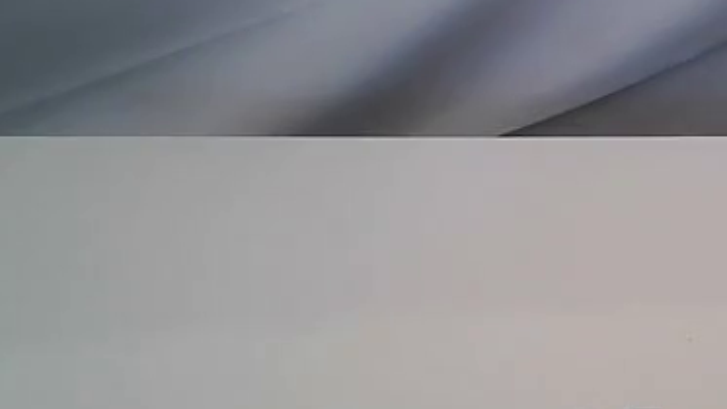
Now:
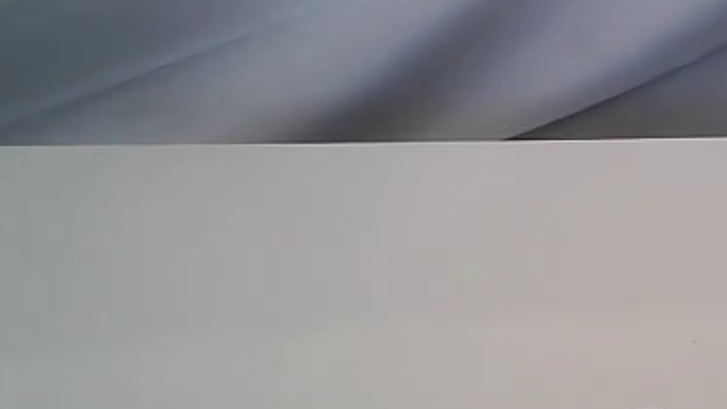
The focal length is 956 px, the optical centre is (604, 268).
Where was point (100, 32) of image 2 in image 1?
[100, 23]
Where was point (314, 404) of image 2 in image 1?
[316, 399]
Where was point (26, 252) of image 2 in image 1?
[28, 245]
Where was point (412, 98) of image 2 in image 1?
[412, 92]
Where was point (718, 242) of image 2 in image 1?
[716, 241]
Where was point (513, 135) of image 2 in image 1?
[510, 131]
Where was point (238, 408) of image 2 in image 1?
[241, 402]
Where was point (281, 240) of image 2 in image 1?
[283, 235]
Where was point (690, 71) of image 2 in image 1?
[690, 68]
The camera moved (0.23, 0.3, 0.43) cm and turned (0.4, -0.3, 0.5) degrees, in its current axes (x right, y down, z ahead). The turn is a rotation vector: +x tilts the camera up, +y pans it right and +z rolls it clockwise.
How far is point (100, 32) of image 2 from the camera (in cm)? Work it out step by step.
Same point in image 1: (100, 23)
Lens distortion: small
Corrected for the turn = (100, 23) rotated by (-0.4, 0.3, -0.5) degrees = (105, 35)
Disparity in x = 105 − 100 = 5 px, too small to triangulate
Estimated depth ≈ 86.2 cm
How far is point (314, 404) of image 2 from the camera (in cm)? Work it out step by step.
Same point in image 1: (316, 399)
Lens distortion: small
Corrected for the turn = (316, 399) rotated by (-0.4, 0.3, -0.5) degrees = (322, 408)
Disparity in x = 322 − 314 = 8 px, too small to triangulate
Estimated depth ≈ 43.0 cm
